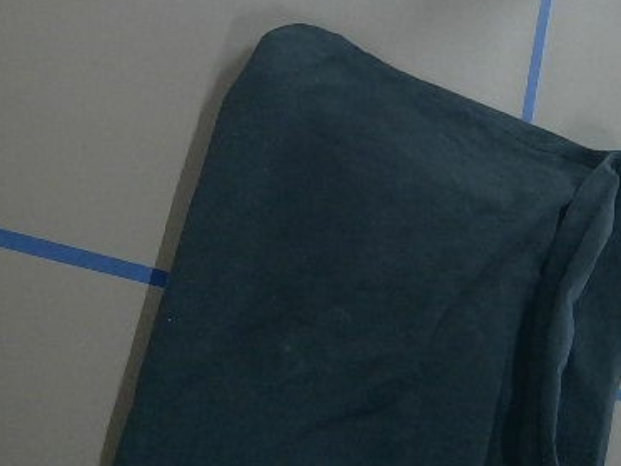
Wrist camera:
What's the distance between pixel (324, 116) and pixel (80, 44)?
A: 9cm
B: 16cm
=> B
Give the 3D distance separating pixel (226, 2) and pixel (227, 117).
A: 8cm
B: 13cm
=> A
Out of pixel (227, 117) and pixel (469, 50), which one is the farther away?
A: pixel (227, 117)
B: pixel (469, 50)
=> B
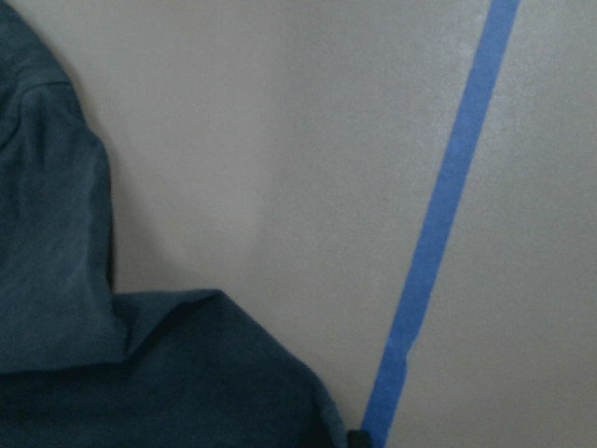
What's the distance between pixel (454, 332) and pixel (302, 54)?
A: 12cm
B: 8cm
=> A
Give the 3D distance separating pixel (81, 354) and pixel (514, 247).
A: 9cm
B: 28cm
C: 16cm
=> C
